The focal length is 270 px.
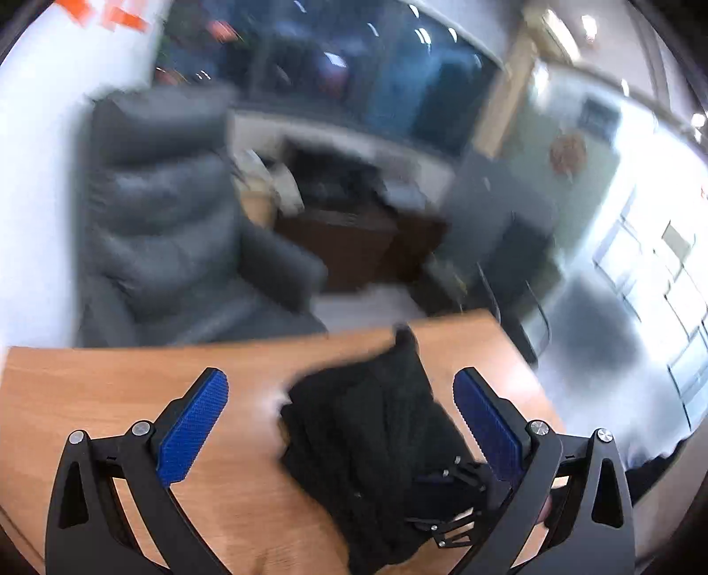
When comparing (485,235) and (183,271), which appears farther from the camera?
(485,235)

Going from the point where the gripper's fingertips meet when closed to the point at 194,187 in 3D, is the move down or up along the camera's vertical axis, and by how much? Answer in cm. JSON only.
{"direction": "up", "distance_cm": 36.5}

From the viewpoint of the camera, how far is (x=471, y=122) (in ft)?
5.45

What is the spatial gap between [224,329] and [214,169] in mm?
521

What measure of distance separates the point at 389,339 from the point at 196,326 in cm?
59.9

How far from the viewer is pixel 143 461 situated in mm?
47

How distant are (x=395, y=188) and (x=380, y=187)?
12.5 centimetres

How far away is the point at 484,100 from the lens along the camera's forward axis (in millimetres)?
1513

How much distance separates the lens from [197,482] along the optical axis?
263 mm

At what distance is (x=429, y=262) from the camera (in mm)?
1887

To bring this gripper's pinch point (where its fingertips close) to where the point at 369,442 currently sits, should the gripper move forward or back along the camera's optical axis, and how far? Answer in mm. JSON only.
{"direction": "forward", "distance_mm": 197}

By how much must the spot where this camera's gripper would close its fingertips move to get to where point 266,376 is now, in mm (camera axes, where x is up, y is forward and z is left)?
(-103, 305, 124)

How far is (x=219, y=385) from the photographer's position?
100 mm

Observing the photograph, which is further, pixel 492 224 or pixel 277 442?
pixel 492 224

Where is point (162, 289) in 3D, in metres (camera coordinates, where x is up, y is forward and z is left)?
(0.016, 0.715, 0.549)

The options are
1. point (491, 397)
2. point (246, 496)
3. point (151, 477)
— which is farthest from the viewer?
point (246, 496)

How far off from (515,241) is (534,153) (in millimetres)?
756

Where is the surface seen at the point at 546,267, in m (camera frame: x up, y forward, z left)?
(0.179, 1.450, -1.370)

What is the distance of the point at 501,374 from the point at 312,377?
533 mm

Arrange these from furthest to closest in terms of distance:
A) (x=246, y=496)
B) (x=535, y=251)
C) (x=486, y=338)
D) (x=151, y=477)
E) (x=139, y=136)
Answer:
(x=535, y=251)
(x=486, y=338)
(x=139, y=136)
(x=246, y=496)
(x=151, y=477)

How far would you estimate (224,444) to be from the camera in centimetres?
32.0

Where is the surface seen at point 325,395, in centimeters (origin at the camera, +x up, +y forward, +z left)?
(-15.1, 39.2, 2.2)

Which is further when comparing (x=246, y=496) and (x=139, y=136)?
(x=139, y=136)

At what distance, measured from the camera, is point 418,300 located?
185.6 cm

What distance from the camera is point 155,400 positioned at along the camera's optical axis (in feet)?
1.05

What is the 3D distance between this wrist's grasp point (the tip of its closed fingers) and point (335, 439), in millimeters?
273

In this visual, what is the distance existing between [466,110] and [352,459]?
2.27 metres
